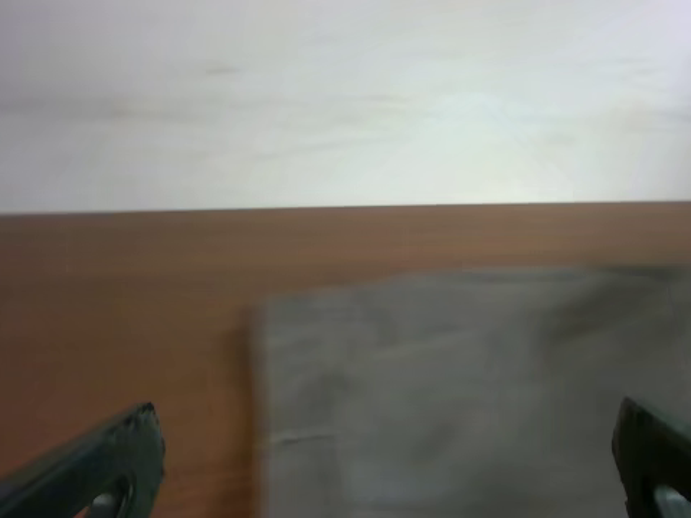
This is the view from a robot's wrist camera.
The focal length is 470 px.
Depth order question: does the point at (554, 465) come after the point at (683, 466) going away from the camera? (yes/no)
Yes
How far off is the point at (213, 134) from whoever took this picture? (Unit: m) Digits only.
0.574
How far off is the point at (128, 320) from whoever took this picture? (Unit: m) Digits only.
0.423
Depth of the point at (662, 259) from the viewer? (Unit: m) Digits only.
0.542
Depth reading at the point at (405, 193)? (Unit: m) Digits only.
0.646
